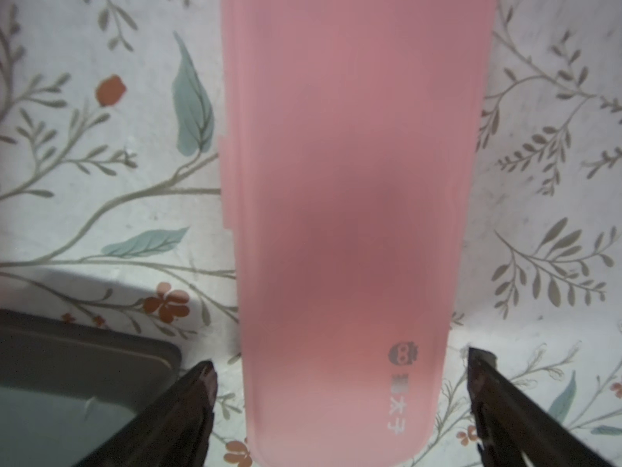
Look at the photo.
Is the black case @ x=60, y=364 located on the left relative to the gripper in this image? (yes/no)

Yes

